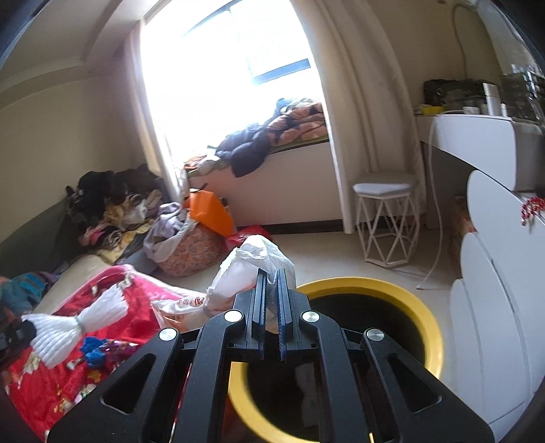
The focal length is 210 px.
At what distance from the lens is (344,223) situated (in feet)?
3.81

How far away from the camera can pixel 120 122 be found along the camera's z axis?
6.691ft

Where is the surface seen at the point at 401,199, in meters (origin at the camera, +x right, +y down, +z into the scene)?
(0.675, -0.125, 0.931)

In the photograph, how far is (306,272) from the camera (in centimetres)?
119.8

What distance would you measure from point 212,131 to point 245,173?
0.95 m

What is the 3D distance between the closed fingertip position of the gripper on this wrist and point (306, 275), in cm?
110.0

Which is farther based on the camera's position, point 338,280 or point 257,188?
point 257,188

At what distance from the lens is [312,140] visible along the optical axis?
125.5 centimetres

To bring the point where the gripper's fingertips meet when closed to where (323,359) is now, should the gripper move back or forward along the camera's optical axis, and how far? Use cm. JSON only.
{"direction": "back", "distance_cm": 7.3}

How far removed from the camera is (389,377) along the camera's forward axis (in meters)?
0.04

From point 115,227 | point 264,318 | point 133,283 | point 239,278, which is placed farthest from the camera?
point 115,227

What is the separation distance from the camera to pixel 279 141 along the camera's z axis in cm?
133.9

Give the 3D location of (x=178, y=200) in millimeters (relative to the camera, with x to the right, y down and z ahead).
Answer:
(-858, -217, 1797)

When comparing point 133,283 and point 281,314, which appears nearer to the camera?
point 281,314

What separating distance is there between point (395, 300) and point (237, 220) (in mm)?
1649

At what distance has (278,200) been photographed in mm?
1579

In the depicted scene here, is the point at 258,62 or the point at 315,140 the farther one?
the point at 258,62

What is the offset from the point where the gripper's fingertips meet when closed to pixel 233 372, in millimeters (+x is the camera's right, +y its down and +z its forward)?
(-48, 146, 77)

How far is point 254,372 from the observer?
0.762ft

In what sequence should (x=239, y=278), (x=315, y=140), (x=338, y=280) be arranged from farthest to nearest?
(x=315, y=140), (x=338, y=280), (x=239, y=278)

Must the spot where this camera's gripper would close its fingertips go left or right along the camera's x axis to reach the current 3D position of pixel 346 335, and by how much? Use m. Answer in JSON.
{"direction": "right", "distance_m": 0.030}

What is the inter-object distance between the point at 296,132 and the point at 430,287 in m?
1.19

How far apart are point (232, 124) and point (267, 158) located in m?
0.94

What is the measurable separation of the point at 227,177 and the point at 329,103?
102.3 cm

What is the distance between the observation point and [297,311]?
8.7 centimetres

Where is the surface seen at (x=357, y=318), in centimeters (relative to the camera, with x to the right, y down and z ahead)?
(14.3, 15.7, 30.2)

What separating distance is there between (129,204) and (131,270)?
1089 millimetres
